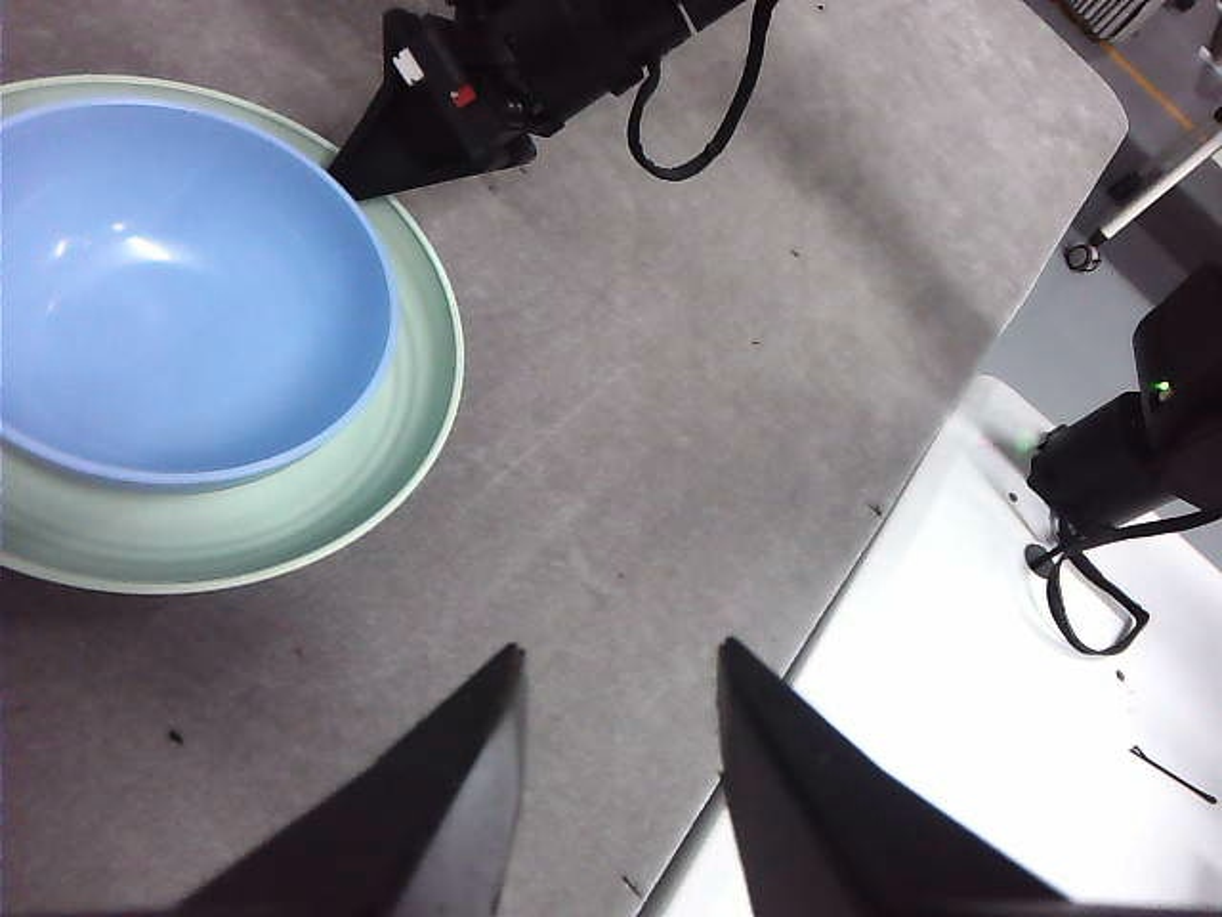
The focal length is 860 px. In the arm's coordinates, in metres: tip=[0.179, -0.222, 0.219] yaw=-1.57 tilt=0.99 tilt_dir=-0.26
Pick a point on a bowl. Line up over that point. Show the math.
Bowl: pixel (172, 287)
Spot straight below the gripper: (405, 872)
Gap right in the image: about -0.112 m
Gap up in the image: about 0.178 m
Image right, in the arm's axes = (cos(yaw), sin(yaw)) = (cos(-1.57), sin(-1.57)) = (0.001, -1.000)
Image up, in the arm's axes = (-sin(yaw), cos(yaw)) = (1.000, 0.001)
Move = gap right * image right + gap up * image up = -0.112 * (0.001, -1.000) + 0.178 * (1.000, 0.001) = (0.178, 0.112) m
Goal = tip + move = (0.179, -0.222) + (0.178, 0.112) = (0.357, -0.110) m
Length of the move = sqrt(0.178^2 + 0.112^2) = 0.210 m
Lined up before moving (within 0.02 m)? 0.210 >= 0.02, so no
